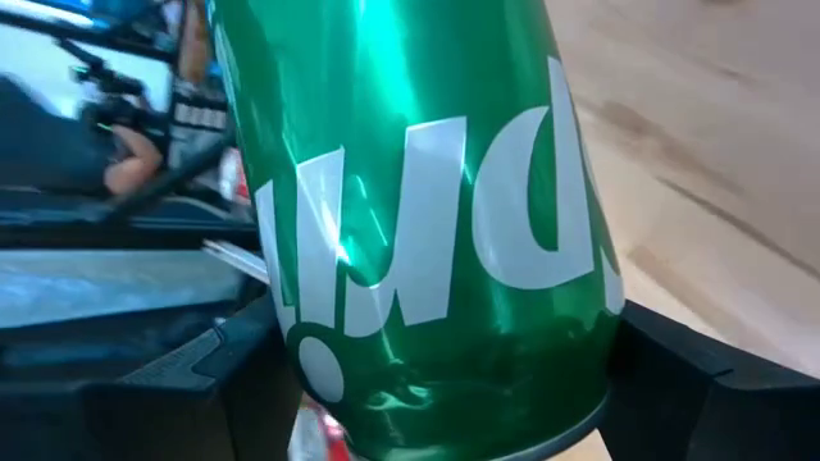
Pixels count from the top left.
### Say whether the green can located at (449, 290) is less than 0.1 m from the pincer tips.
Yes

